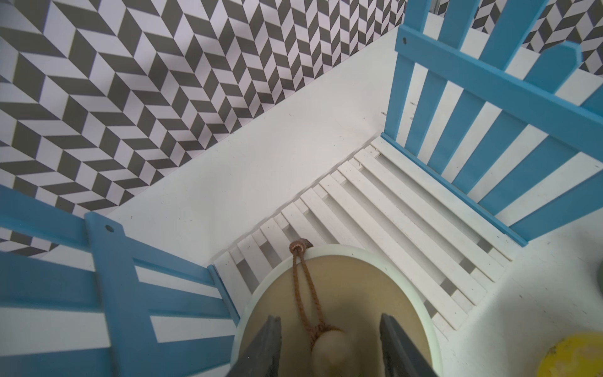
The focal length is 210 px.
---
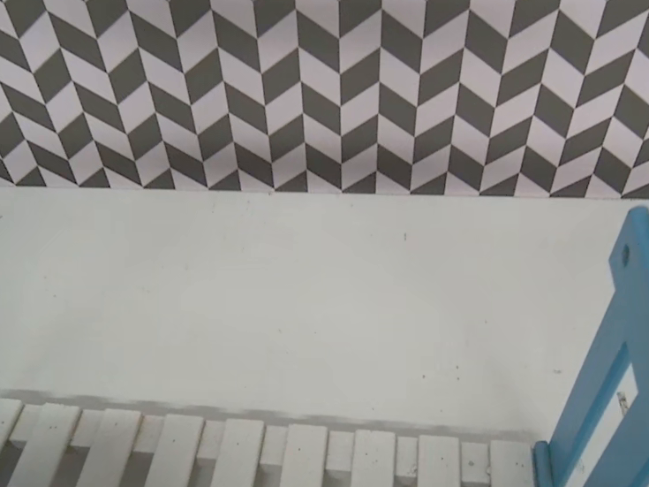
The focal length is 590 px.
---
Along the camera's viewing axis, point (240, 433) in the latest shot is 285 millimeters out.
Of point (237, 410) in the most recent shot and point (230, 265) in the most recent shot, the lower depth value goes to point (237, 410) in the most recent shot.
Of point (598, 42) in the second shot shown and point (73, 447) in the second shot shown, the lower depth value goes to point (73, 447) in the second shot shown.
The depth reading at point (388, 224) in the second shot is 406 millimeters.
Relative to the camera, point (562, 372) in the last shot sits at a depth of 322 millimeters.
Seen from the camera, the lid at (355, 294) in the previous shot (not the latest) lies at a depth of 123 millimeters.
